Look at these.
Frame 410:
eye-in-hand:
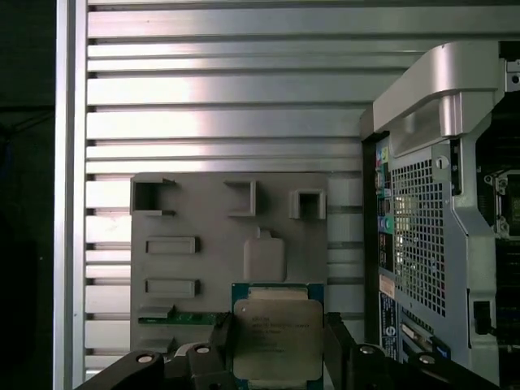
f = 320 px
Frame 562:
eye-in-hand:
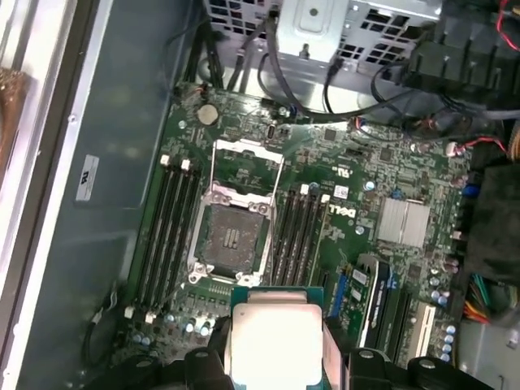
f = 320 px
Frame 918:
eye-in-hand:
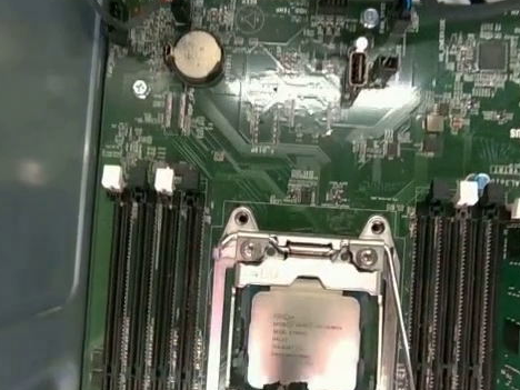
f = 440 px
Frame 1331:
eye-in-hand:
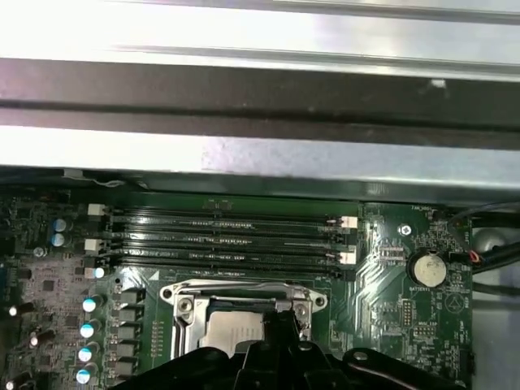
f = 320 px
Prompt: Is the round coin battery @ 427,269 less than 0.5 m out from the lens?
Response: yes

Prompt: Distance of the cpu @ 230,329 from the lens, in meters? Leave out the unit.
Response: 0.190

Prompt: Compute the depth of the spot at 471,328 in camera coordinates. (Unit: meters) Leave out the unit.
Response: 0.199

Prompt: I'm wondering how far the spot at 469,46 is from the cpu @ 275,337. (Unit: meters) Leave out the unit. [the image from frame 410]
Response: 0.202

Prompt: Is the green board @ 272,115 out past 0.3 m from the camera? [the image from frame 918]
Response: no

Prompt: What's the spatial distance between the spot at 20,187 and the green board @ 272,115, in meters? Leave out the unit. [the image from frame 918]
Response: 0.099

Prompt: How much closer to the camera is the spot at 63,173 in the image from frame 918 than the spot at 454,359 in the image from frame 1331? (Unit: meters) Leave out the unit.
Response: 0.033

